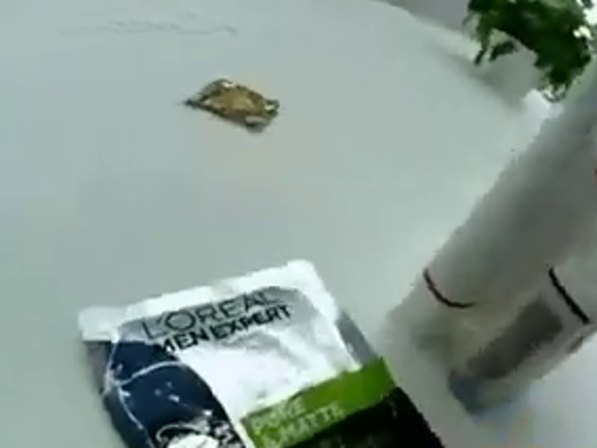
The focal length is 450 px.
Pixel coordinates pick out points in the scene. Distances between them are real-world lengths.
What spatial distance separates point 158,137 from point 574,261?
0.244m

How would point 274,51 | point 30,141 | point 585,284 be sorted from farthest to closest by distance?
point 274,51, point 30,141, point 585,284

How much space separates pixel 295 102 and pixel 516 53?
70.5 cm

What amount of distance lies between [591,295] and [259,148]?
0.227 meters

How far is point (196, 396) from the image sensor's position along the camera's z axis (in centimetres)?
15.3

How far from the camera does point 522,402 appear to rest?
217 millimetres

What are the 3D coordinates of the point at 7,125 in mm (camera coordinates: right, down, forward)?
(-183, -74, 239)

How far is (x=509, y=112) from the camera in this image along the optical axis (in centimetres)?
76.9

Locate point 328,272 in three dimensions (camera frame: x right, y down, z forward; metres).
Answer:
(0.016, 0.026, 0.237)

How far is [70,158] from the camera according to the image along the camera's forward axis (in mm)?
234

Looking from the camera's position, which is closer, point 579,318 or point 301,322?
point 579,318

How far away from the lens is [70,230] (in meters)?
0.196

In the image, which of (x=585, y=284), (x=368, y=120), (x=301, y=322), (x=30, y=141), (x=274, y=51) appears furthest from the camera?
(x=274, y=51)

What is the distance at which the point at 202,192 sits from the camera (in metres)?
0.249

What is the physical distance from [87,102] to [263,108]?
0.137 metres

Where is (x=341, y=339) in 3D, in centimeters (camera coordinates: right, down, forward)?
(2.0, 5.2, 19.5)

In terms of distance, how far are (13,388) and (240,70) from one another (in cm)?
34.5

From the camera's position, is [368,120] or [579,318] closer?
[579,318]

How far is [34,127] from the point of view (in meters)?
0.245

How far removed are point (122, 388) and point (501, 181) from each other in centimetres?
17.4

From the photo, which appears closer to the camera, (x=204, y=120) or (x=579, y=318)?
(x=579, y=318)

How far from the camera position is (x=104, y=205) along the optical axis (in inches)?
8.48

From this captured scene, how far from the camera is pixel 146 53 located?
372mm
